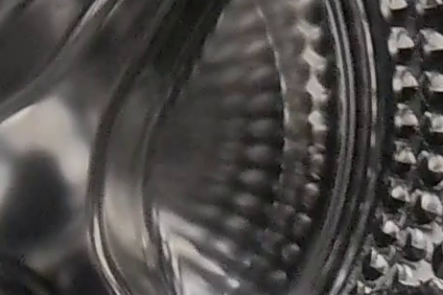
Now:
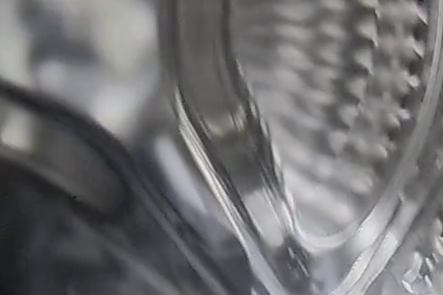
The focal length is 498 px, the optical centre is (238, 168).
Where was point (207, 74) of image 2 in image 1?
[125, 215]
